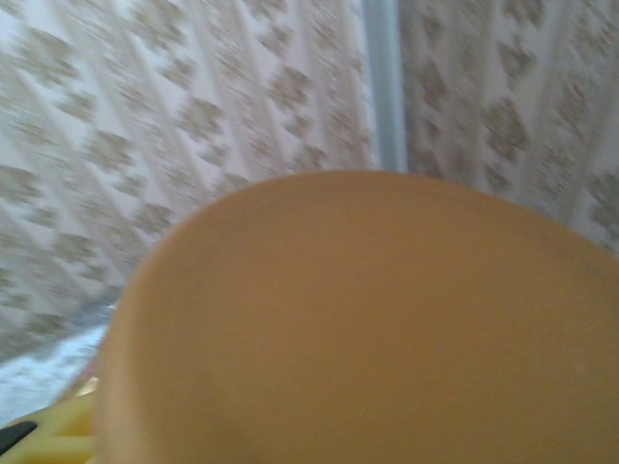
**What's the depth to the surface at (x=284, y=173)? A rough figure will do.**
0.67 m.

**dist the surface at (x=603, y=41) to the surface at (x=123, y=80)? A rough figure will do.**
0.52 m.

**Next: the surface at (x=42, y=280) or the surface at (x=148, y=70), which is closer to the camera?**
The surface at (x=148, y=70).

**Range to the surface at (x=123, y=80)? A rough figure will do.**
0.50 m.

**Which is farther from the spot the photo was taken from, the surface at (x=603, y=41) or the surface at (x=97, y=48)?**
The surface at (x=97, y=48).

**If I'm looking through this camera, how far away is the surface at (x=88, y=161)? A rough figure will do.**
0.55 m.

